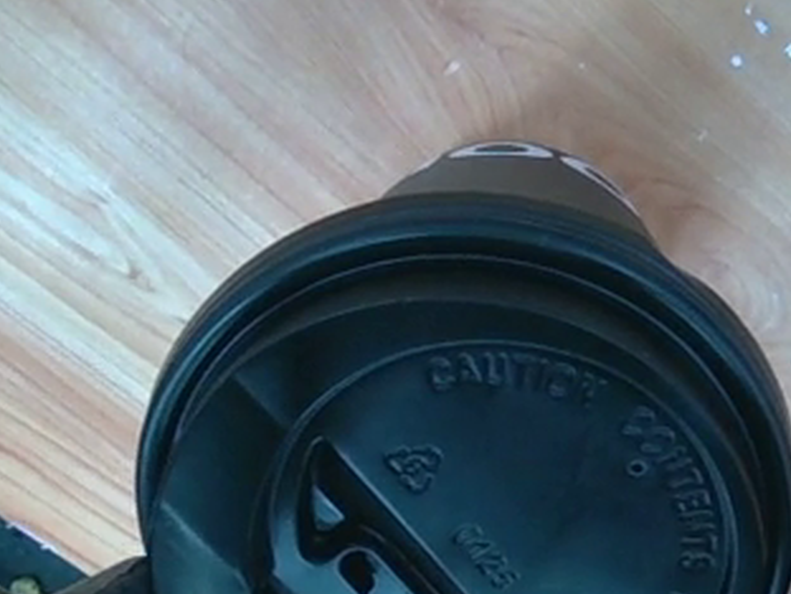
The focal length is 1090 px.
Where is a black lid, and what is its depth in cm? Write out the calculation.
Pixel: (470, 458)
Opposite edges: (155, 572), (790, 435)
Size in pixels = √((790 − 155)² + (572 − 435)²) = 650 px
True size ≈ 8.1 cm
Depth = focal length × true size / size in pixels = 1090 × 8.1 / 650 = 13.6 cm
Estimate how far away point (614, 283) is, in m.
0.127
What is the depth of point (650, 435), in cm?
12.6
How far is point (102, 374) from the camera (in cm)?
26.0
